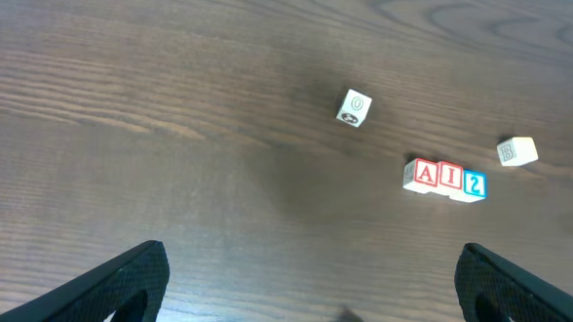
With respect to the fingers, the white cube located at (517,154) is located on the right.
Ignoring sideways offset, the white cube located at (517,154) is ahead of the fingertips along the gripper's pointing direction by 28 cm.
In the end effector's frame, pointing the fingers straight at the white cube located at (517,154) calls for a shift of 26 cm right and 11 cm down.
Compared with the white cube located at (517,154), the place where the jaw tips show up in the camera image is lower.
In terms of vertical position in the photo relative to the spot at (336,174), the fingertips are further down.
